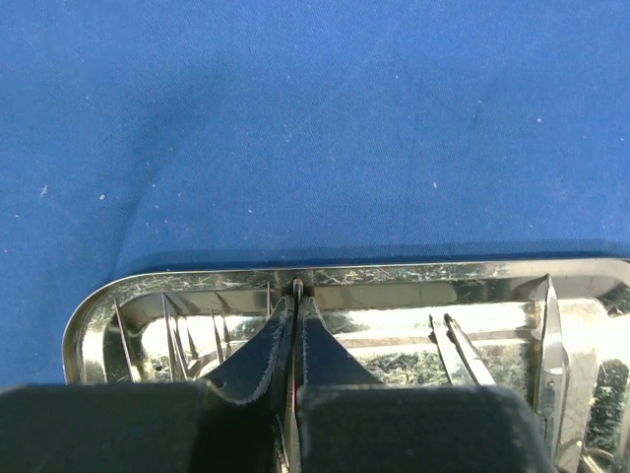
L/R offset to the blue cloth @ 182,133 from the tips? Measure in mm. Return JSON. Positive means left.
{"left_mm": 39}
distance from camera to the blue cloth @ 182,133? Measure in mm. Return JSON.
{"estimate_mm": 131}
